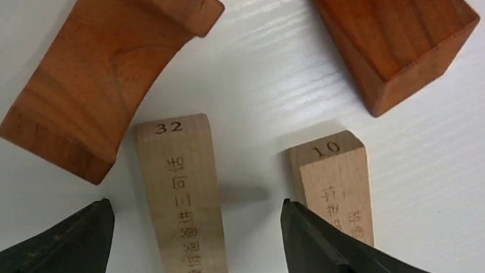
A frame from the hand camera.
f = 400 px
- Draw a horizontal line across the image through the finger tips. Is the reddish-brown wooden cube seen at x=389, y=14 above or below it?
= above
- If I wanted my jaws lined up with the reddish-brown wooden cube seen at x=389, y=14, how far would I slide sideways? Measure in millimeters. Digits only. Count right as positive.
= 57
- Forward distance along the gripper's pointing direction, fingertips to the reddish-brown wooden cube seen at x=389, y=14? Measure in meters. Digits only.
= 0.021
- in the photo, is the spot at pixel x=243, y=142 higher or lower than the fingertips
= higher
